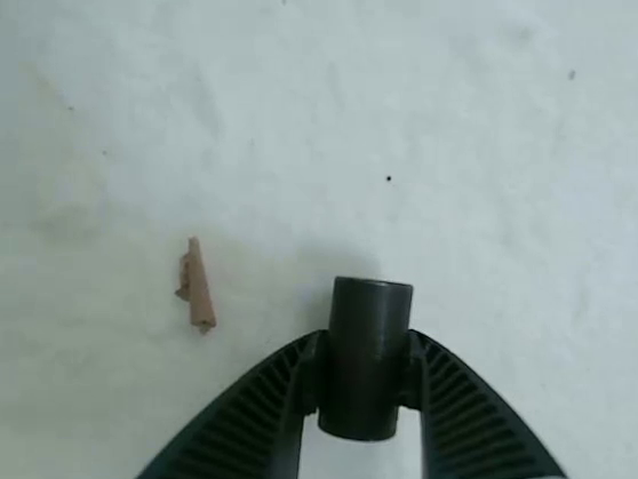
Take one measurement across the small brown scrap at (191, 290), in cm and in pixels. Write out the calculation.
Actual size ≈ 1.9 cm
Opposite edges: (184, 254), (201, 332)
Apparent size = √((201 − 184)² + (332 − 254)²) = 80 px
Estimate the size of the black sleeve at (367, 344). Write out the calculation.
Actual size ≈ 3.6 cm
Opposite edges: (354, 439), (376, 280)
Apparent size = √((376 − 354)² + (439 − 280)²) = 161 px
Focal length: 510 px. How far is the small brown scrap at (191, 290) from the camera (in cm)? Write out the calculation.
Depth = focal length × actual size ÷ apparent size = 510 × 1.9 ÷ 80 = 12.1 cm
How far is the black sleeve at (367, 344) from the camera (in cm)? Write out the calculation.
Depth = focal length × actual size ÷ apparent size = 510 × 3.6 ÷ 161 = 11.4 cm
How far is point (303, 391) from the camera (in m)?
0.11
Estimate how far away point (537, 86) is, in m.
0.12
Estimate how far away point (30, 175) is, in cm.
11.6
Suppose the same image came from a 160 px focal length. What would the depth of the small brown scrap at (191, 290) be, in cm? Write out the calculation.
Depth = focal length × actual size ÷ apparent size = 160 × 1.9 ÷ 80 = 3.8 cm
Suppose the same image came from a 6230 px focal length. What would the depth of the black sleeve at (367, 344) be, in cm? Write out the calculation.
Depth = focal length × actual size ÷ apparent size = 6230 × 3.6 ÷ 161 = 139.3 cm
